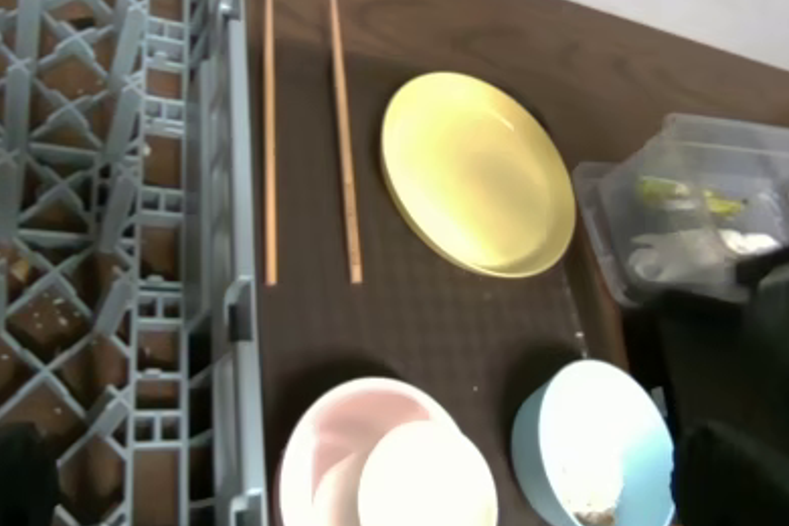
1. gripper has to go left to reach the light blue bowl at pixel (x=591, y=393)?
no
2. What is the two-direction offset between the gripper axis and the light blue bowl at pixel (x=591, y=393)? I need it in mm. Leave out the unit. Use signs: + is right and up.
168, -242
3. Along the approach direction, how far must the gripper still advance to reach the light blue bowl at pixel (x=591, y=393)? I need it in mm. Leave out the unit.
299
